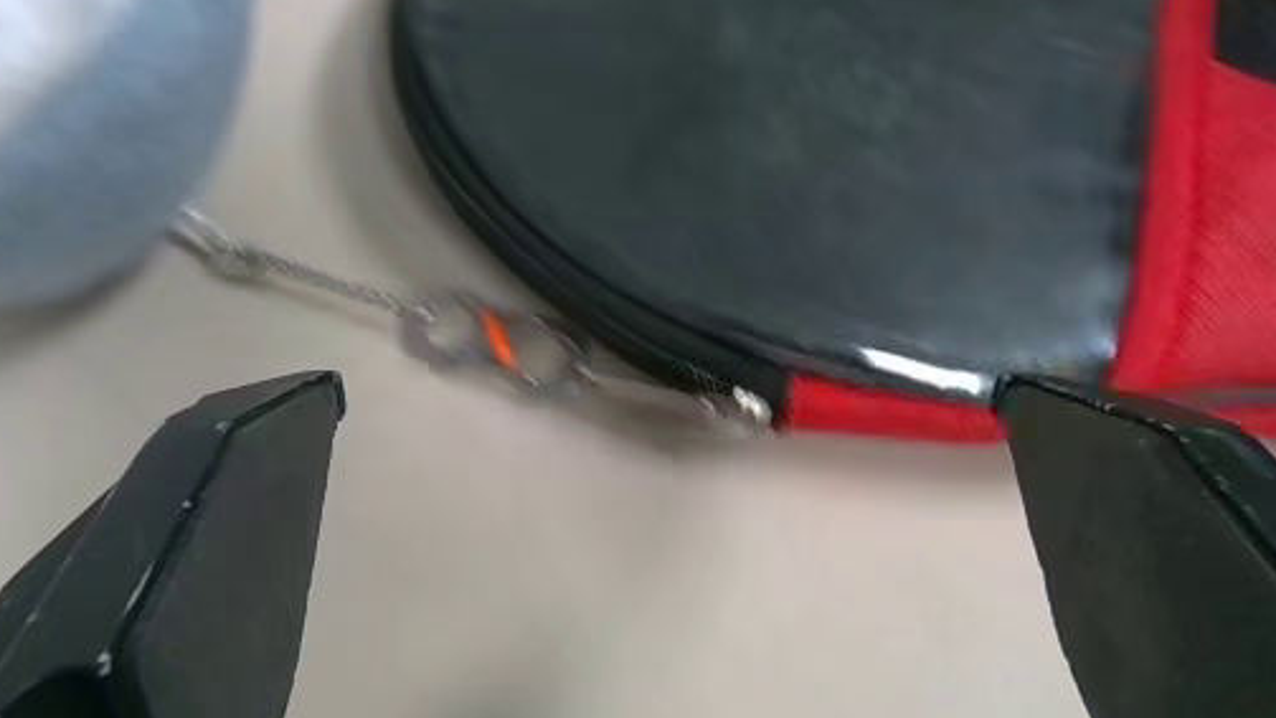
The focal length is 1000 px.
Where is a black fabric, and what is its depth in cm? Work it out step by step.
Pixel: (785, 36)
Opposite edges: (400, 7), (1146, 113)
Span in pixels = √((1146 − 400)² + (113 − 7)²) = 753 px
Physical span ≈ 14.4 cm
Distance = focal length × physical span / span in pixels = 1000 × 14.4 / 753 = 19.1 cm
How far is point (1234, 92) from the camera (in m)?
0.195
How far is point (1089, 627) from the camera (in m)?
0.085
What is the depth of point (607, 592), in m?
0.151
